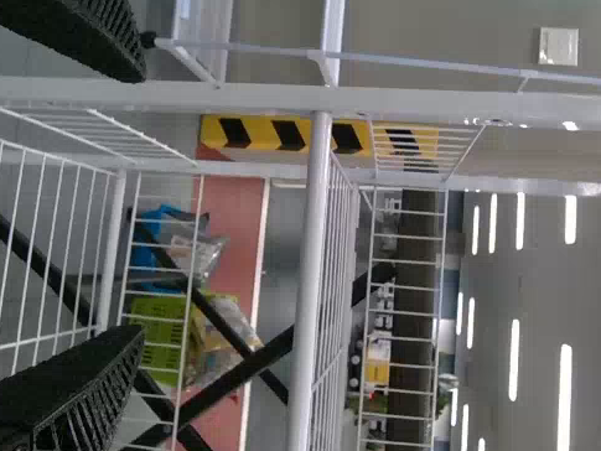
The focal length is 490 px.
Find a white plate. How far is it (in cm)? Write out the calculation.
Location: (559, 46)
Edges: (539, 45), (578, 47)
Apparent size = √((578 - 539)² + (47 - 45)²) = 39 px
Physical size ≈ 11.8 cm
Distance = focal length · physical size / apparent size = 490 · 11.8 / 39 = 148.3 cm
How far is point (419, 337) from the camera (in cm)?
52.4
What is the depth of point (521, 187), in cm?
51.2
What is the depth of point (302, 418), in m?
0.274
